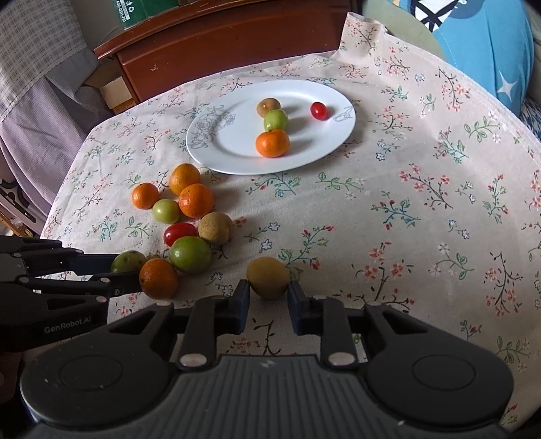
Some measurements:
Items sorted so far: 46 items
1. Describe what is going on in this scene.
A black gripper is reaching over a table covered with a flowery cloth, with a small round fruit or tomato at its tips. More small round items in red, orange, green and brown lie in a group on the left. A white plate further back already holds a few of them.
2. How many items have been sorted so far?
46 items
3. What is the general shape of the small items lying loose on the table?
Round, like small balls
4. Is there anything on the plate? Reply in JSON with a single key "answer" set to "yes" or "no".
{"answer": "yes"}
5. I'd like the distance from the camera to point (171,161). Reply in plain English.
Approximately 0.290 metres.
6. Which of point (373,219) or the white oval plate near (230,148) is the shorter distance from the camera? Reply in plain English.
That's point (373,219).
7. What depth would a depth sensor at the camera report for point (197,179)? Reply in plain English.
Close to 0.238 metres.
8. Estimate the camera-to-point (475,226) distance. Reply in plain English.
Its depth is about 0.168 metres.
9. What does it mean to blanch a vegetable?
Boil it briefly, then cool it quickly
